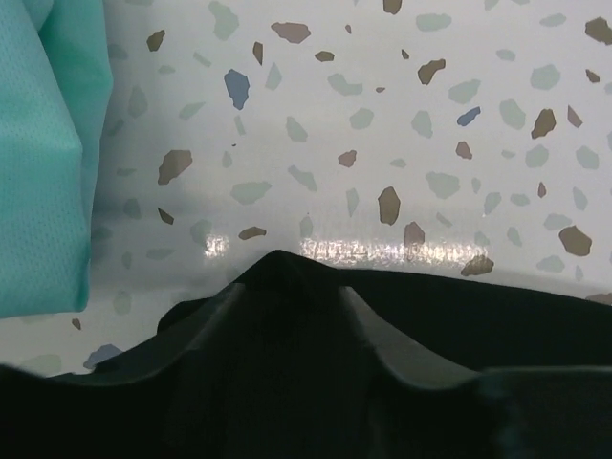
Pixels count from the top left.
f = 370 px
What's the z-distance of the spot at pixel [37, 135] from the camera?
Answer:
10.8 cm.
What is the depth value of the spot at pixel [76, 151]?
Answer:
11.3 cm.
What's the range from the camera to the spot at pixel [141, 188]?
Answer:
19.1 cm.
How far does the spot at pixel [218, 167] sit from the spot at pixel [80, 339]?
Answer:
11.1 cm.
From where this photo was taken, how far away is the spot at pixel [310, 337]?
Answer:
18.5 cm.
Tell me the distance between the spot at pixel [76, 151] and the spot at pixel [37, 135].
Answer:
1.0 cm.
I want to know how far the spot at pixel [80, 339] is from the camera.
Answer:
18.4 cm.
